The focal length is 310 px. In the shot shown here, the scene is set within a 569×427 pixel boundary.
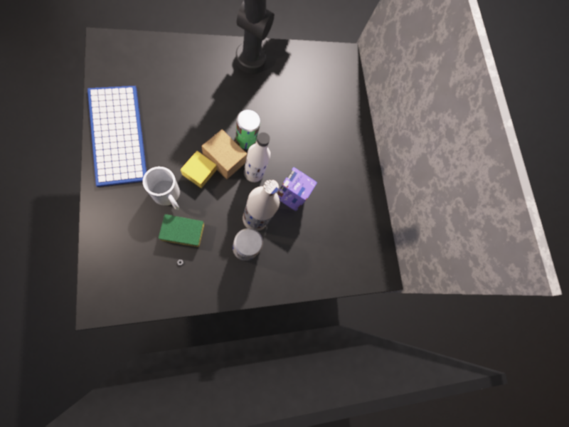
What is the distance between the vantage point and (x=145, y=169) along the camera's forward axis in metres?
0.887

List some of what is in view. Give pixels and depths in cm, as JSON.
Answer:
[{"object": "sponge", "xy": [181, 230], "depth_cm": 84.3}, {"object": "box", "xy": [198, 169], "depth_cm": 88.9}, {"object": "can", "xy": [247, 129], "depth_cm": 85.8}]

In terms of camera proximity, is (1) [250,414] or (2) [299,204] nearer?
(1) [250,414]

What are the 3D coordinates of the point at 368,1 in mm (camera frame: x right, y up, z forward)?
(558, 1419, 2088)

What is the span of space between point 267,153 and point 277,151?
19.1 centimetres

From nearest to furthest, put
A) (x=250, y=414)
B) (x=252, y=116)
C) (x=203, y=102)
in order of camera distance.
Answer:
(x=250, y=414)
(x=252, y=116)
(x=203, y=102)

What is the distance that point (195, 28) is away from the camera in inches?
70.15

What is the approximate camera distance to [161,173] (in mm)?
843

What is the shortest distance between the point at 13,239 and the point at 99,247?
2.851 ft

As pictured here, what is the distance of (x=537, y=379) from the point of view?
1.687 m

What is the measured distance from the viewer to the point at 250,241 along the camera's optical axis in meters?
0.800

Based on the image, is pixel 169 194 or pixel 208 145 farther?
pixel 208 145

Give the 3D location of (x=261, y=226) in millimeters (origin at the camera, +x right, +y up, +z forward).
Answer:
(-64, -36, 863)

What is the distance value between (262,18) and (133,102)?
44.1 cm

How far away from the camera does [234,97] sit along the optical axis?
1008 mm

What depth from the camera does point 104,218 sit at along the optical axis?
2.782 ft

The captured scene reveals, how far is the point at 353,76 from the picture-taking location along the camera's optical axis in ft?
3.676

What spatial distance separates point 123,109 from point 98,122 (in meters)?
0.077
